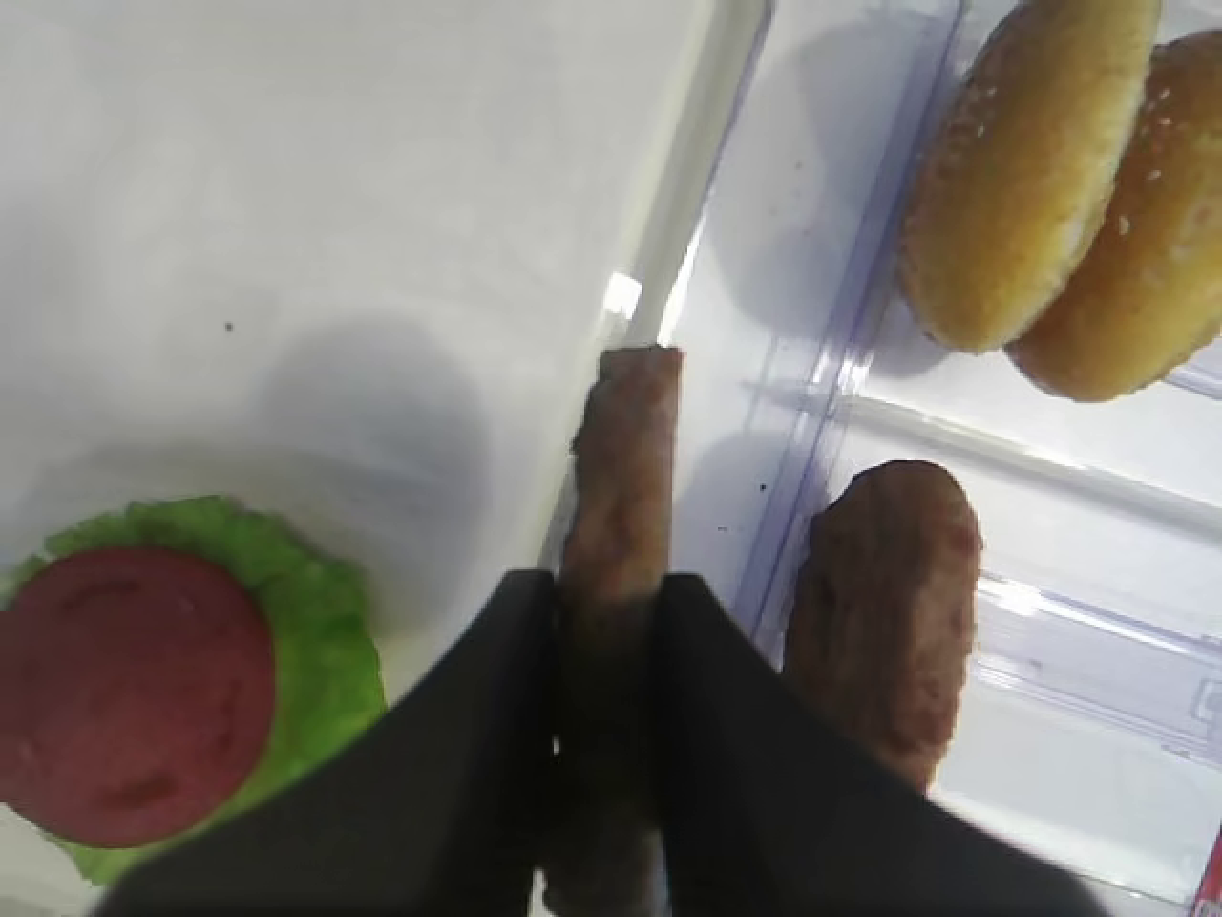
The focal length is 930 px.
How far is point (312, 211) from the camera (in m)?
0.28
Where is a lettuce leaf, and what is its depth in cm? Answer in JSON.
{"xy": [312, 597], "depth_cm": 27.0}
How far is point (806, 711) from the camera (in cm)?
8.5
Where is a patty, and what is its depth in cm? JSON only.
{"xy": [138, 667], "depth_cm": 26.2}
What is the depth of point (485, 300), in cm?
28.5
